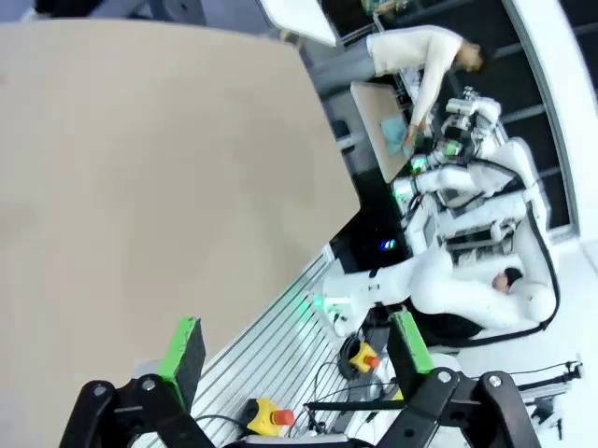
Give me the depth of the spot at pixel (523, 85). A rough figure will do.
approximately 10 ft
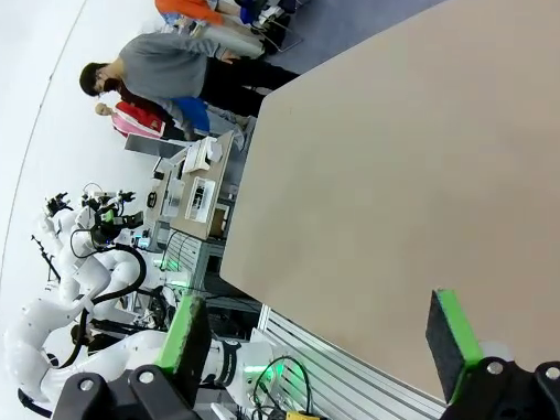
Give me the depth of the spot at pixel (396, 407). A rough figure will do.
approximately 2 ft
